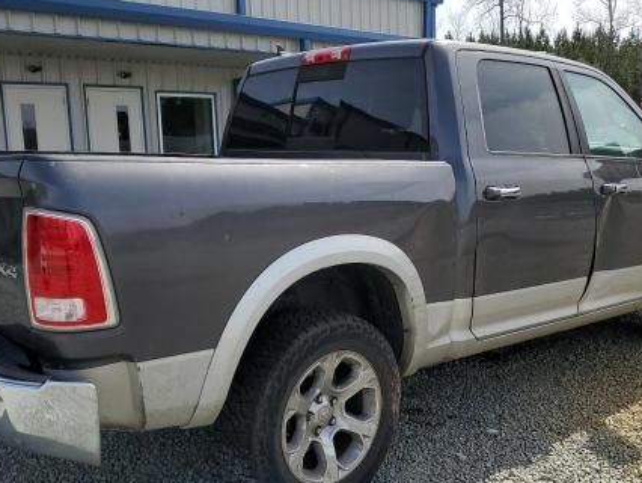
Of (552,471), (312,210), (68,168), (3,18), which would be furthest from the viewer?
(3,18)

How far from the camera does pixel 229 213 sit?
2395mm

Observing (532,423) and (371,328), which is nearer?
(371,328)

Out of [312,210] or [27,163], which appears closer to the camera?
[27,163]

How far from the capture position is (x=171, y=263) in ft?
7.38

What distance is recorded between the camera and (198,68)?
12.0 meters

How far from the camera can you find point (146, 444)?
347 cm

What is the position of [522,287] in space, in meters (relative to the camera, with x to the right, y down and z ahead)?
(1.01, 0.23, 3.52)

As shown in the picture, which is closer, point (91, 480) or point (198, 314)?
point (198, 314)

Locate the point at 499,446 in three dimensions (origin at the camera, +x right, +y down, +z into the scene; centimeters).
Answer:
(89, 102, 344)

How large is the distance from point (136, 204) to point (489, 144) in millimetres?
1910

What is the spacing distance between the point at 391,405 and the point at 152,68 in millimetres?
9621

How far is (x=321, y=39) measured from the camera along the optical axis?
11.9 m

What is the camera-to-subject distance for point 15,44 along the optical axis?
9.30m

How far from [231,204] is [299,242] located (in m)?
0.34

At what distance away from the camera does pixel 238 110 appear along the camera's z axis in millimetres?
4299

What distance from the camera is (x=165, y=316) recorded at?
2.26 meters

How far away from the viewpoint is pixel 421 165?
309 centimetres

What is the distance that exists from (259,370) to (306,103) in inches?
70.0

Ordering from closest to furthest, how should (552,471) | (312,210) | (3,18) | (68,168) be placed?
(68,168) < (312,210) < (552,471) < (3,18)

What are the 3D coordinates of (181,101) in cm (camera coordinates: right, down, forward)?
(-240, -239, 1187)

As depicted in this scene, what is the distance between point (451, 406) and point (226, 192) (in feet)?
7.20

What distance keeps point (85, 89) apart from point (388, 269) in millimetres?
8986
